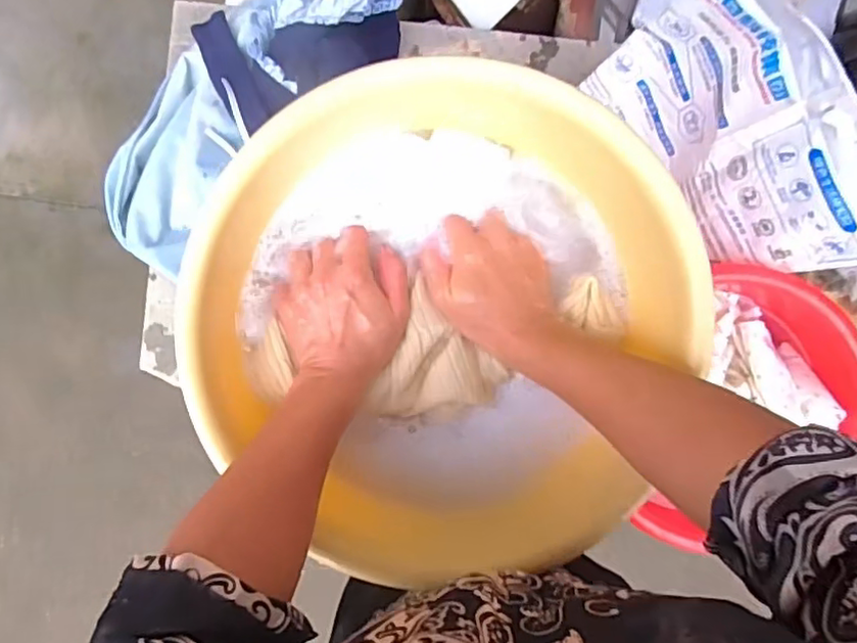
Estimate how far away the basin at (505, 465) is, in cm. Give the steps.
Edge pixels: (174, 320), (715, 320)
Physical size ≈ 42.5 cm
Apparent size = 715 − 174 = 541 px
Focal length ≈ 630 px
Distance from the camera = focal length × physical size / apparent size = 630 × 42.5 / 541 = 49.5 cm
